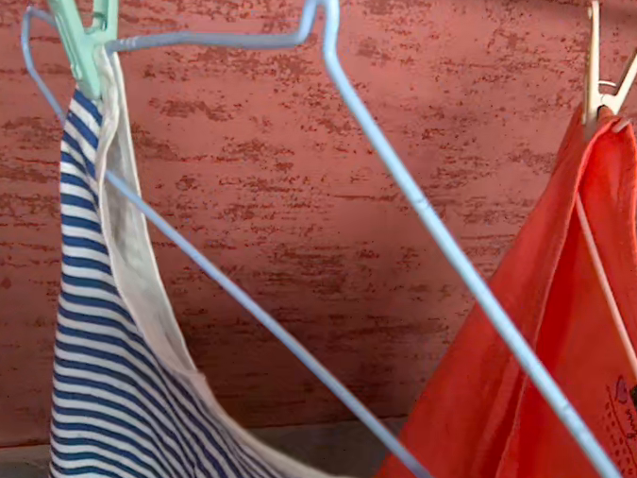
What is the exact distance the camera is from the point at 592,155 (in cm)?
36.1

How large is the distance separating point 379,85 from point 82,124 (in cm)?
27.2

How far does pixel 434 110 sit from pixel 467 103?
0.028 meters

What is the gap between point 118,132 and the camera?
0.871 feet

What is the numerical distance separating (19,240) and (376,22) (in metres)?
0.311

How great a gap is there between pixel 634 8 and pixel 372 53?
8.39 inches

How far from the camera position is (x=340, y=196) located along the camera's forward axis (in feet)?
1.749

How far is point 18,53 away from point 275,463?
1.038 feet

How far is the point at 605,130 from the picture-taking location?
1.161ft

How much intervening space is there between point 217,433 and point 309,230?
0.315 metres

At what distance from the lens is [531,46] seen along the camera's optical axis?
0.485 meters

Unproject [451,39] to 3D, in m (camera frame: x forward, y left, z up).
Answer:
(0.467, -0.100, 0.140)

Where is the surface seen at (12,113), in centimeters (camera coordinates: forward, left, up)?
(43.4, 20.6, 8.0)

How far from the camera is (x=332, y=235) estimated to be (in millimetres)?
558

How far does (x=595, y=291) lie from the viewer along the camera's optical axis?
0.340m

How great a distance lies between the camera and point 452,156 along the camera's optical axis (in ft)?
1.746

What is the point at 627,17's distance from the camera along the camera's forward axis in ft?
1.604

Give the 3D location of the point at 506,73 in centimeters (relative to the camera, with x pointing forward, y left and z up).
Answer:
(49.4, -14.9, 12.3)
